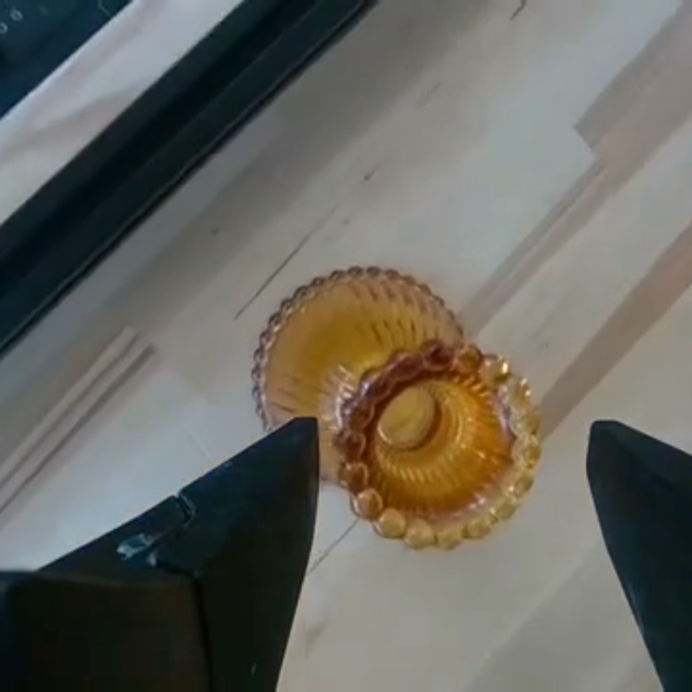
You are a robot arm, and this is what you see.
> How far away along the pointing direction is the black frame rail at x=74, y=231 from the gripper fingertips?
7.0 cm.
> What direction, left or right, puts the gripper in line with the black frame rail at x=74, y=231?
Left.
